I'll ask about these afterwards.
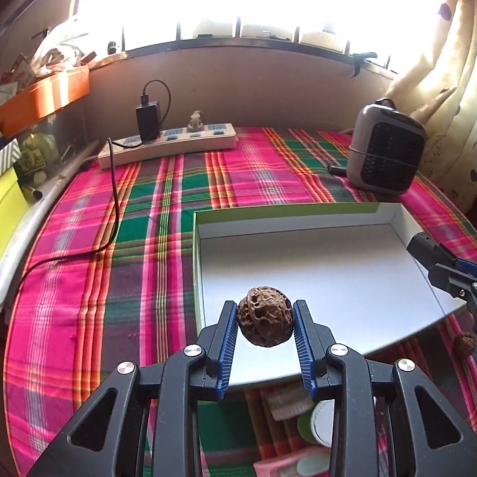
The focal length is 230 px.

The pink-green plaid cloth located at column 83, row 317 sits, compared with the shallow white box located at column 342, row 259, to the left in the photo.
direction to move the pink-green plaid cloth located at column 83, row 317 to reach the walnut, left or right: right
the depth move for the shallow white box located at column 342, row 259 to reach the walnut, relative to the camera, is closer
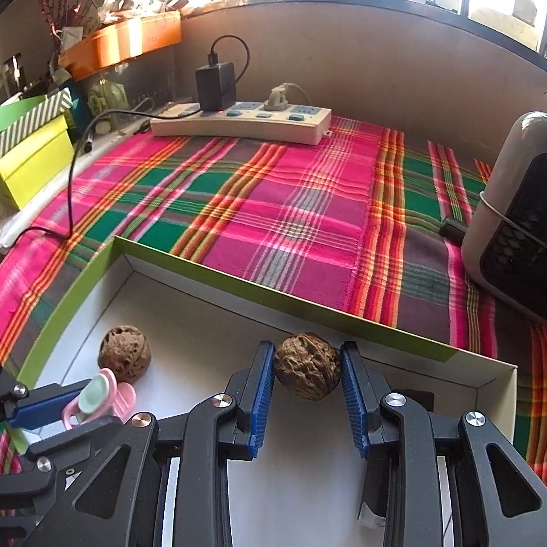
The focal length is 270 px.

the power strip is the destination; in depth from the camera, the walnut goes farther
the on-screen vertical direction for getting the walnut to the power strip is up
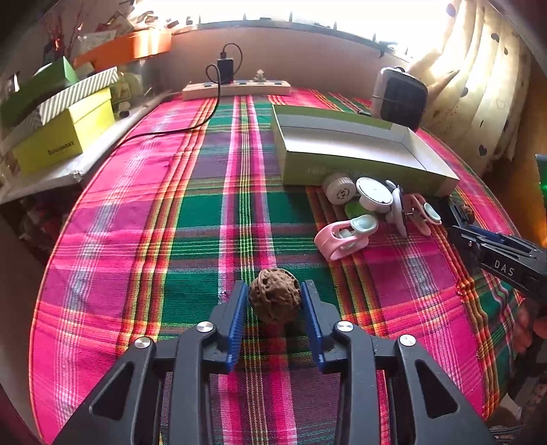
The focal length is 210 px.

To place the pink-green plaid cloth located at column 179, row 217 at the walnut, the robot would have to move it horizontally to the right in the image.
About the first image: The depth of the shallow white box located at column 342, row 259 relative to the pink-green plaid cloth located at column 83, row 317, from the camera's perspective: farther.
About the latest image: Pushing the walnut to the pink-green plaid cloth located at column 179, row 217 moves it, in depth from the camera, farther
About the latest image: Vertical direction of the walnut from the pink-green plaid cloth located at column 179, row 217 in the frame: down
